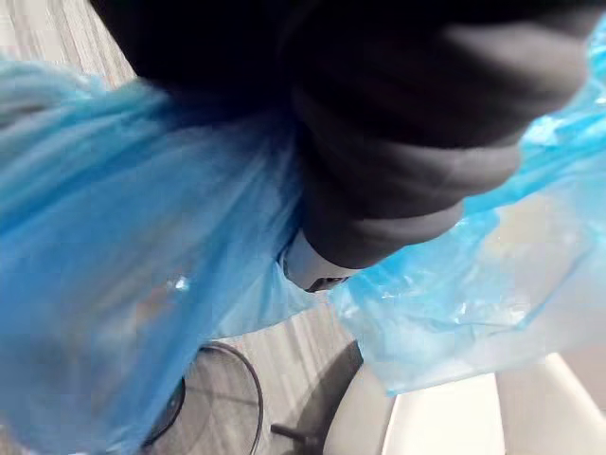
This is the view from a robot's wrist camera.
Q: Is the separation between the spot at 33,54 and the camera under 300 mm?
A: No
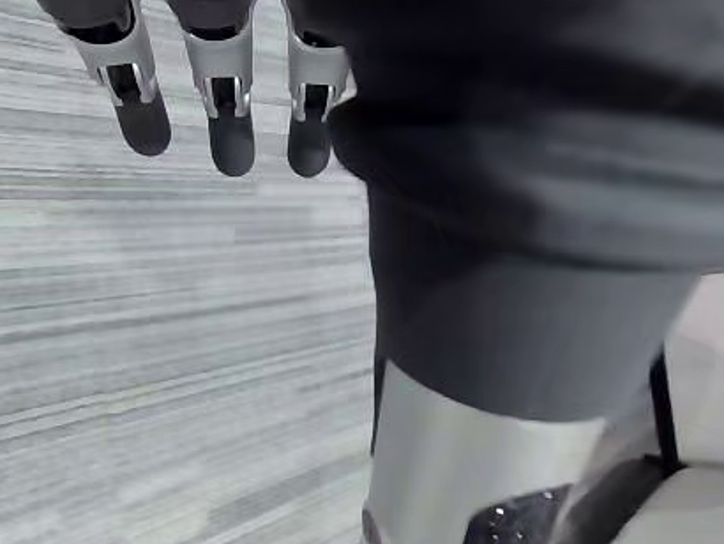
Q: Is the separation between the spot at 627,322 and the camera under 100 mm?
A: Yes
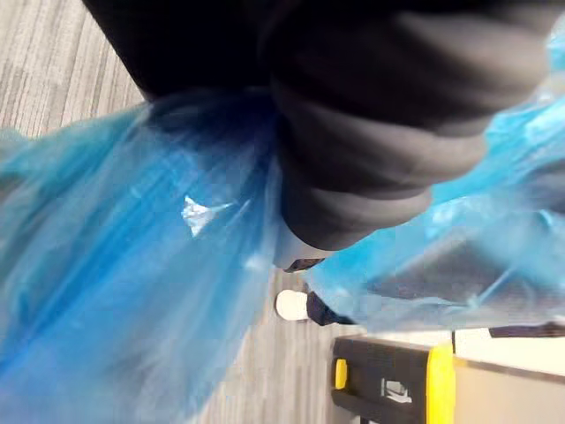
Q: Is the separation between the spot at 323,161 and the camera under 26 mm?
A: No
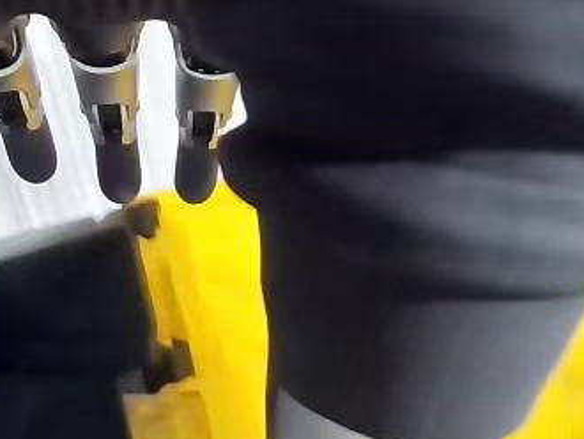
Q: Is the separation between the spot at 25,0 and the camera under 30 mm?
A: No
